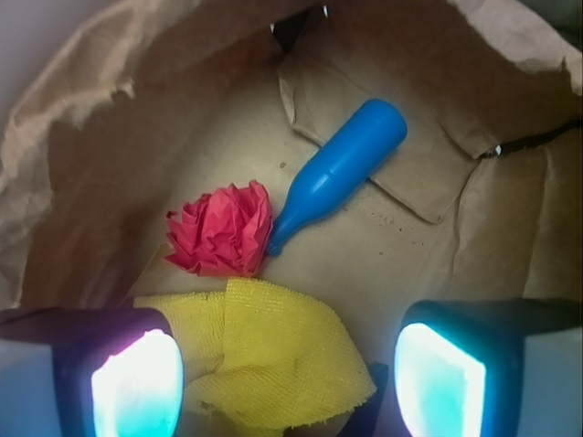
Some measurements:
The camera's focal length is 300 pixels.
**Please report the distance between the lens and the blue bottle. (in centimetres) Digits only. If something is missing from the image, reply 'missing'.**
17.8

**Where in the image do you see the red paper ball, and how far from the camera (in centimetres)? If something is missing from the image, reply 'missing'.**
x=220, y=230, 15.1cm

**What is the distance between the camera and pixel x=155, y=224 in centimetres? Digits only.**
18.7

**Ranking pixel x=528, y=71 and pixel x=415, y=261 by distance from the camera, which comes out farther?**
pixel x=415, y=261

